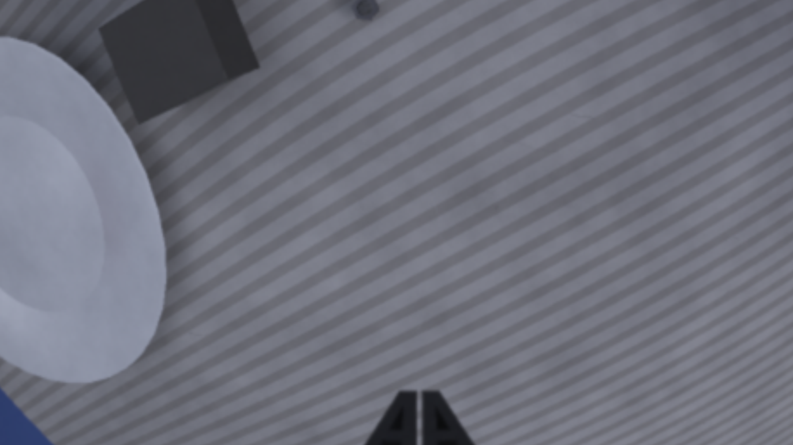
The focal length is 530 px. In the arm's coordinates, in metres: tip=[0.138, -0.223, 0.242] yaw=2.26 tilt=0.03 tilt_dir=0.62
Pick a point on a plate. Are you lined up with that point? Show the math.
Plate: pixel (32, 212)
Where the gripper would land: (419, 135)
Error right in the picture ≈ -0.277 m
Error up in the picture ≈ -0.040 m
Picture right, in the arm's axes = (cos(yaw), sin(yaw)) = (cos(2.26), sin(2.26)) = (-0.636, 0.772)
Picture up, in the arm's axes = (-sin(yaw), cos(yaw)) = (-0.772, -0.636)
Move = error right · picture right + error up · picture up = -0.277 · (-0.636, 0.772) + (-0.040) · (-0.772, -0.636) = (0.207, -0.188) m
New position = tip + move = (0.138, -0.223) + (0.207, -0.188) = (0.345, -0.411) m
Distance to move = √(0.207² + (-0.188)²) = 0.280 m
Lined up (within 0.02 m)? 0.280 ≥ 0.02, so no
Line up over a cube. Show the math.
Cube: pixel (177, 45)
Where the gripper would land: (419, 135)
Error right in the picture ≈ -0.113 m
Error up in the picture ≈ 0.061 m
Picture right, in the arm's axes = (cos(yaw), sin(yaw)) = (cos(2.26), sin(2.26)) = (-0.636, 0.772)
Picture up, in the arm's axes = (-sin(yaw), cos(yaw)) = (-0.772, -0.636)
Move = error right · picture right + error up · picture up = -0.113 · (-0.636, 0.772) + 0.061 · (-0.772, -0.636) = (0.025, -0.126) m
New position = tip + move = (0.138, -0.223) + (0.025, -0.126) = (0.163, -0.349) m
Distance to move = √(0.025² + (-0.126)²) = 0.128 m
Lined up to begin with (within 0.02 m)? 0.128 ≥ 0.02, so no
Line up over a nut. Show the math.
Nut: pixel (357, 4)
Where the gripper would land: (419, 135)
Error right in the picture ≈ -0.032 m
Error up in the picture ≈ 0.074 m
Picture right, in the arm's axes = (cos(yaw), sin(yaw)) = (cos(2.26), sin(2.26)) = (-0.636, 0.772)
Picture up, in the arm's axes = (-sin(yaw), cos(yaw)) = (-0.772, -0.636)
Move = error right · picture right + error up · picture up = -0.032 · (-0.636, 0.772) + 0.074 · (-0.772, -0.636) = (-0.037, -0.072) m
New position = tip + move = (0.138, -0.223) + (-0.037, -0.072) = (0.101, -0.295) m
Distance to move = √((-0.037)² + (-0.072)²) = 0.081 m
Lined up to begin with (within 0.02 m)? 0.081 ≥ 0.02, so no
